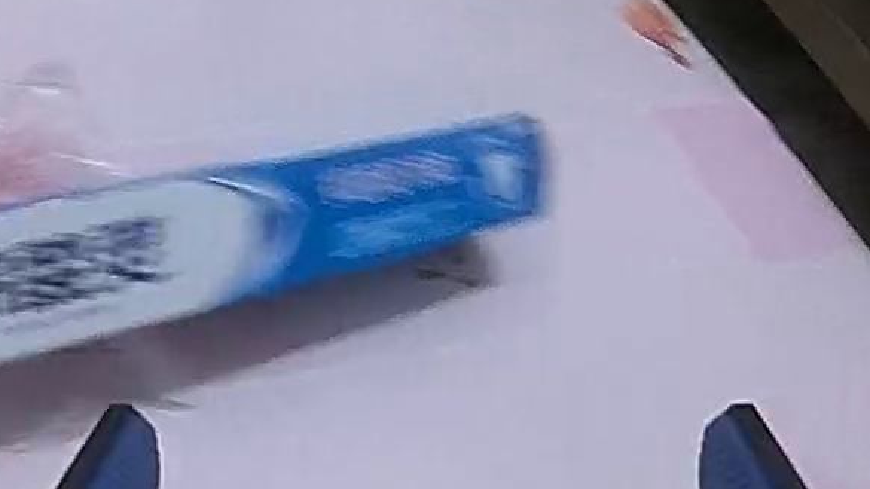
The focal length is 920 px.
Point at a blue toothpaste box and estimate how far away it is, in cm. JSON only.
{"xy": [58, 272], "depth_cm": 19.5}
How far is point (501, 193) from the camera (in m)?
0.272
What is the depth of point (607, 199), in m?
0.344
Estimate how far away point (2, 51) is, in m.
0.303
